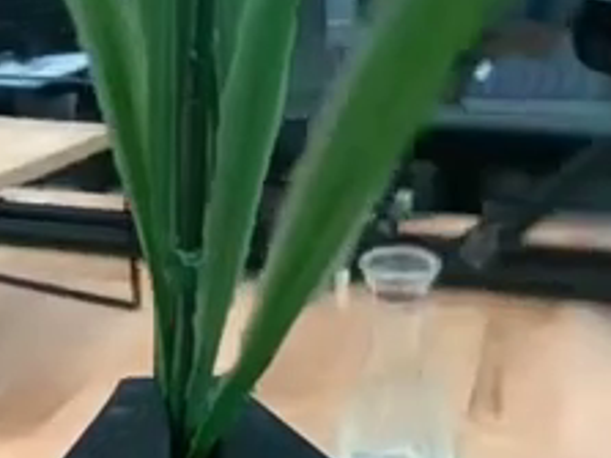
Find the depth of pixel (64, 253).
a: 0.407 m b: 0.814 m
Answer: b: 0.814 m
Find the depth of pixel (20, 86).
a: 2.016 m b: 19.172 m c: 9.050 m d: 4.271 m
Answer: a: 2.016 m
Find the depth of pixel (456, 357).
a: 0.423 m b: 0.634 m
Answer: b: 0.634 m
Find the depth of pixel (530, 316).
a: 1.696 m b: 0.702 m c: 0.452 m d: 1.091 m
Answer: b: 0.702 m
Find the depth of pixel (453, 270).
a: 0.084 m b: 0.734 m c: 0.173 m d: 0.356 m
Answer: b: 0.734 m
Find the depth of pixel (179, 314).
a: 0.179 m b: 0.097 m c: 0.052 m d: 0.331 m
Answer: b: 0.097 m
